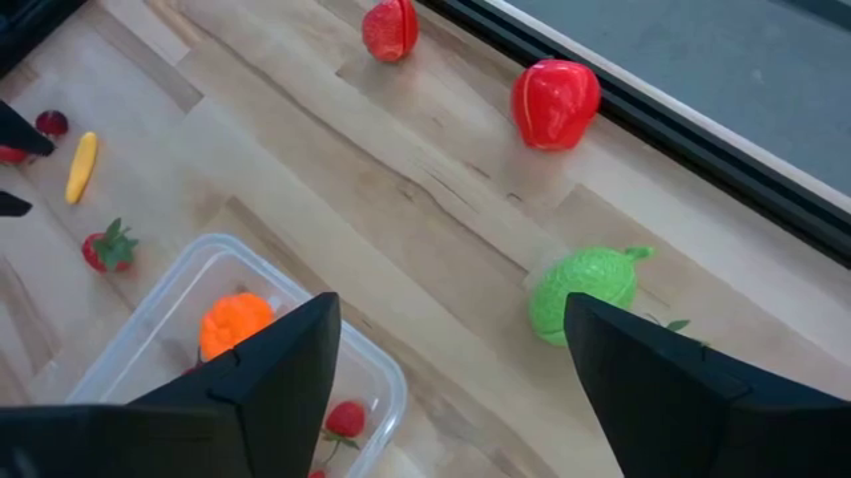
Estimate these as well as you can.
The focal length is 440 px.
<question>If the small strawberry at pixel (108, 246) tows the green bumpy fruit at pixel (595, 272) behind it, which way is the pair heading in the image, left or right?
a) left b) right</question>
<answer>a)</answer>
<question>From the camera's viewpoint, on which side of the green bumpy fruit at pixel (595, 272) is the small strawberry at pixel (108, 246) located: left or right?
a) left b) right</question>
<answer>a)</answer>
